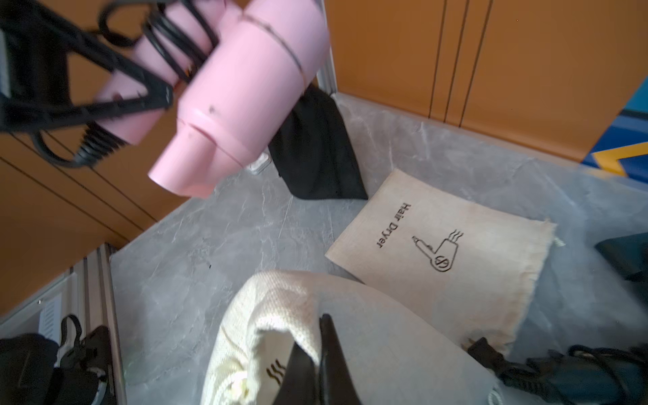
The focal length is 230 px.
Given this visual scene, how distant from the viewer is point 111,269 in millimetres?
476

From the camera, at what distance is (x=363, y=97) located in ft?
2.249

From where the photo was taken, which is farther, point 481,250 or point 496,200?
point 496,200

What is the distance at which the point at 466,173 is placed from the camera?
0.411 m

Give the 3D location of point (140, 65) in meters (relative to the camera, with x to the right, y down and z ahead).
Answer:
(-0.110, -0.077, 0.142)

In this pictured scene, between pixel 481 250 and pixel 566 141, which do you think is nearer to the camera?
pixel 481 250

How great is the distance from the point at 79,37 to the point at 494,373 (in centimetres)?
40.1

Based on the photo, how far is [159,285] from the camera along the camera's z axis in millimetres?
421

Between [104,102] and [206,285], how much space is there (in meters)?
0.334

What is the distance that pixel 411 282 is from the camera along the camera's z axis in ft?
1.039

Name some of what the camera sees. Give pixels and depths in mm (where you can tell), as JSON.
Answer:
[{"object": "cream bag", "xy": [385, 326]}, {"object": "flat beige bag", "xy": [491, 280], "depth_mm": 294}]

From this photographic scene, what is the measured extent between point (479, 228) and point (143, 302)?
0.571 meters

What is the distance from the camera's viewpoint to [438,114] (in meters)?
0.537

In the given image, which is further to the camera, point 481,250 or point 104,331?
point 104,331

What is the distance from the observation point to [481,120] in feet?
1.555

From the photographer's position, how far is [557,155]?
0.412 m

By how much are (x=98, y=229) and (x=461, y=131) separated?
2.730 feet

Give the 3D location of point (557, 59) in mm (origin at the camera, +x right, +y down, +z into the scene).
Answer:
(364, -194, 343)
